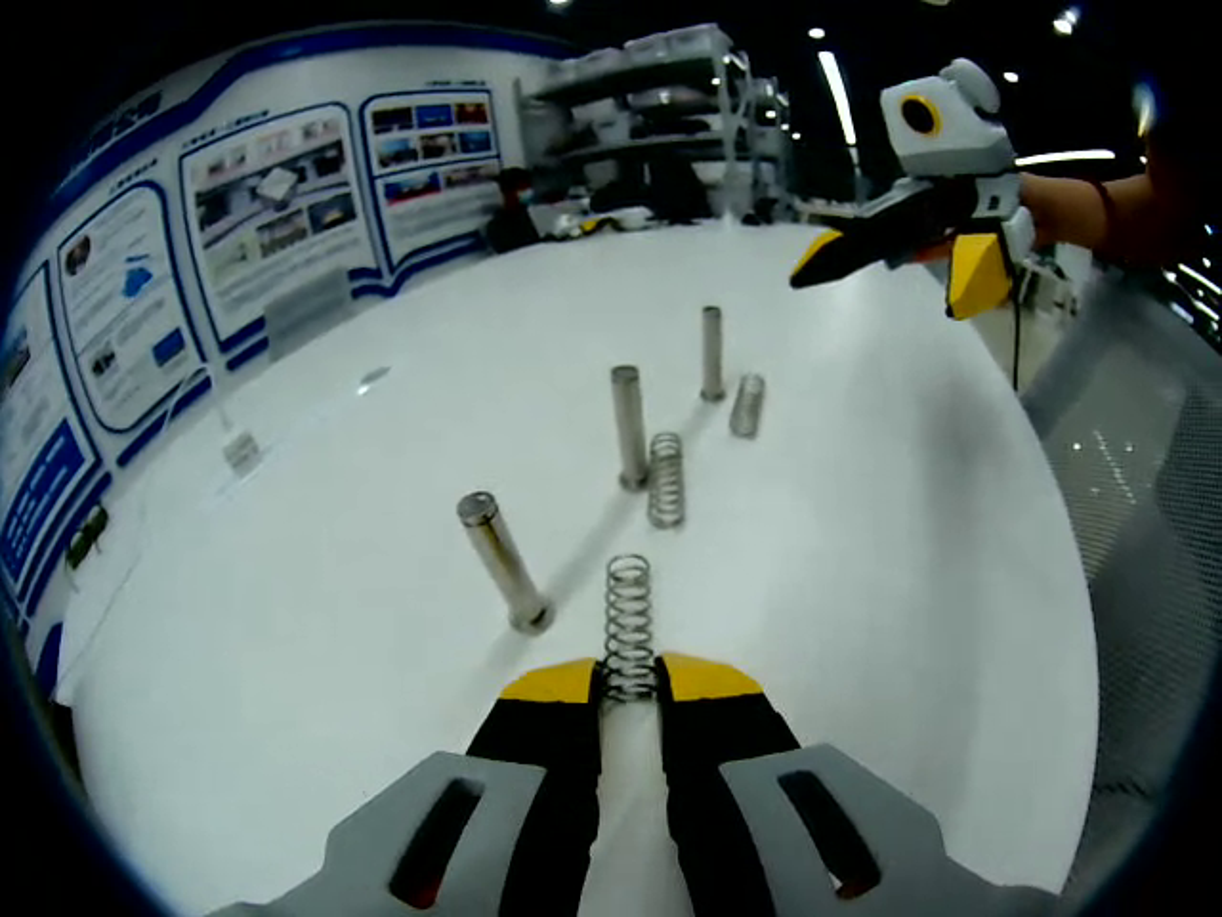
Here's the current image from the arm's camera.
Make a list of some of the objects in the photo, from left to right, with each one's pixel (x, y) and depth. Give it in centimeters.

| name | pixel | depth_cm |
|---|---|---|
| metal rod | [529, 612] | 13.0 |
| metal rod | [627, 390] | 15.9 |
| metal storage shelf | [642, 146] | 190.3 |
| metal rod | [713, 335] | 22.2 |
| metal rod | [743, 419] | 21.3 |

